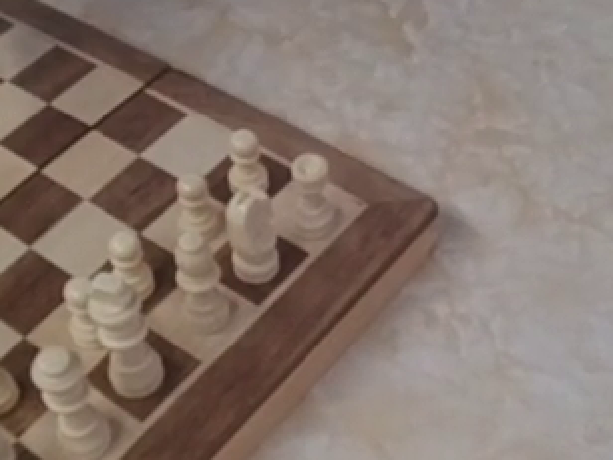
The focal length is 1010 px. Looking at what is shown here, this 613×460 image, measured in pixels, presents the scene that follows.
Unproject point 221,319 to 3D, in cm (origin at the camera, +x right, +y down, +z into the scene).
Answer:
(-3.0, 3.1, 35.5)

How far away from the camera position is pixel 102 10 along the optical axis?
530 millimetres

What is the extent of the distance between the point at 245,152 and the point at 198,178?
2.1 centimetres

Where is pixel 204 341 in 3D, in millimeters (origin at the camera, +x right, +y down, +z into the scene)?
(-36, 39, 355)

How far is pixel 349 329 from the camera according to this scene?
371mm

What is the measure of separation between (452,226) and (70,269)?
6.13 inches

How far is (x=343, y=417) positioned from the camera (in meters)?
0.360

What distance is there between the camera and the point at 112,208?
0.399 m

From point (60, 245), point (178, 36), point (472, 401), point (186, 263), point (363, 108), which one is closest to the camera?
point (186, 263)

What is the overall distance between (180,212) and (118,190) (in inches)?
1.50

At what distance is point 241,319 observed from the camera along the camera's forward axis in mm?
361

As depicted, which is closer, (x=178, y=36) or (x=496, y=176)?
(x=496, y=176)

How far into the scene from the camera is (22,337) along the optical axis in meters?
0.359

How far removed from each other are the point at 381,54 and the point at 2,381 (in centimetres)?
25.3

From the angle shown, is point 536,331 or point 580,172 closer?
point 536,331

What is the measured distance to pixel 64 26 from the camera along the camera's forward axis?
0.480 meters

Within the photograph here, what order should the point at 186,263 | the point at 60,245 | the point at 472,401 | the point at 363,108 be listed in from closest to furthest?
the point at 186,263 < the point at 472,401 < the point at 60,245 < the point at 363,108

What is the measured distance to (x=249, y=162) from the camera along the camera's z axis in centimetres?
38.7

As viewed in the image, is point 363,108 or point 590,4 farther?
point 590,4

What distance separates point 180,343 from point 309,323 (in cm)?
4.6

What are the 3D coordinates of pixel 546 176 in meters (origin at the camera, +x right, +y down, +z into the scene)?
(0.104, -0.024, 0.436)

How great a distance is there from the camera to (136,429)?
33.2cm

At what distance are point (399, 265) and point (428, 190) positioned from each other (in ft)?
0.202
